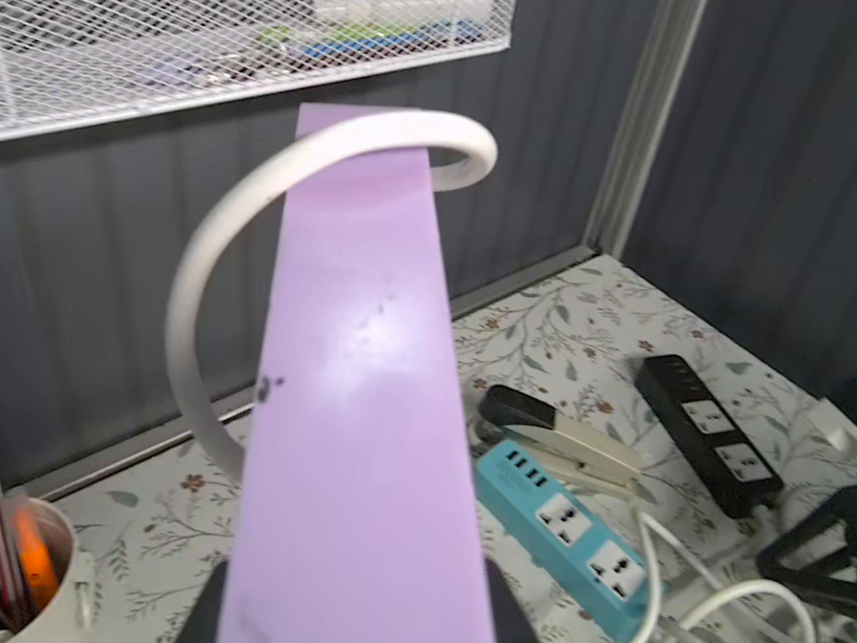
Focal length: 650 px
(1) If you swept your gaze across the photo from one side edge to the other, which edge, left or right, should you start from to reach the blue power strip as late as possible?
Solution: left
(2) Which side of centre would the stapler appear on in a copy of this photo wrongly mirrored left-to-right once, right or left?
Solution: left
